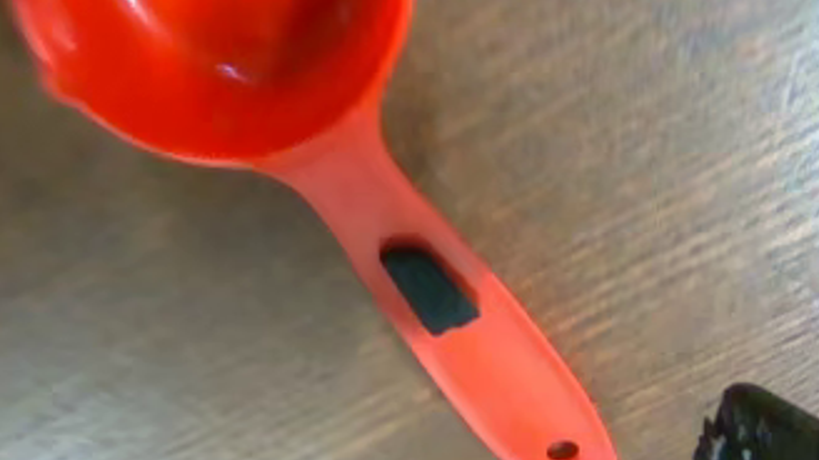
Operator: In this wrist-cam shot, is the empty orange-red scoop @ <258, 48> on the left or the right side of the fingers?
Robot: Left.
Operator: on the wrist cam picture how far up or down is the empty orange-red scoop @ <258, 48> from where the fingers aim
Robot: 2.3cm up.
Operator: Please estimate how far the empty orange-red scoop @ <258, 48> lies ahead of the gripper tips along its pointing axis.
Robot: 6.5cm.
